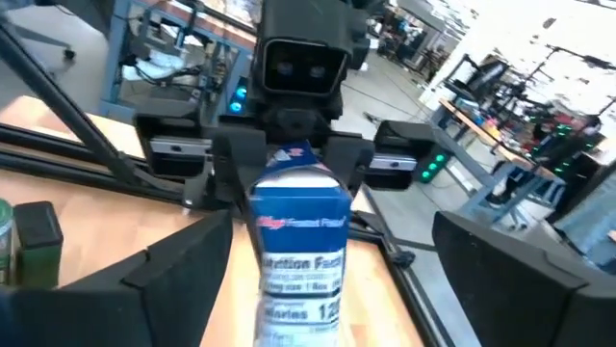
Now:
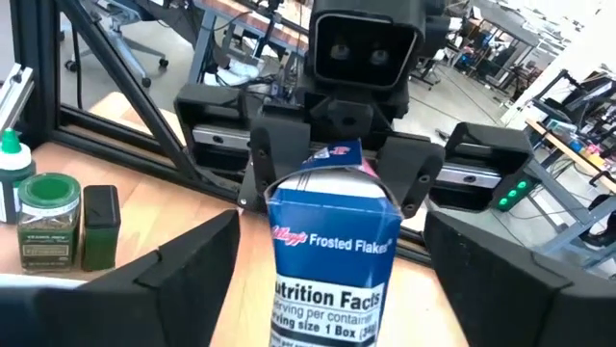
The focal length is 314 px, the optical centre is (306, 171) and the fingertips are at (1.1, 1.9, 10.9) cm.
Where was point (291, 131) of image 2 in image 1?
[249, 138]
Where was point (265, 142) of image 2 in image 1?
[226, 149]
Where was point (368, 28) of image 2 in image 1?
[308, 49]
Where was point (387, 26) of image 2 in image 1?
[323, 48]
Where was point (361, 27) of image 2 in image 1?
[302, 49]
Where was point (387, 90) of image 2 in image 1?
[325, 97]
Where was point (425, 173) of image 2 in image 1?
[361, 163]
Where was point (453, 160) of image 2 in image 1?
[381, 150]
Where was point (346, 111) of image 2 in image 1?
[292, 118]
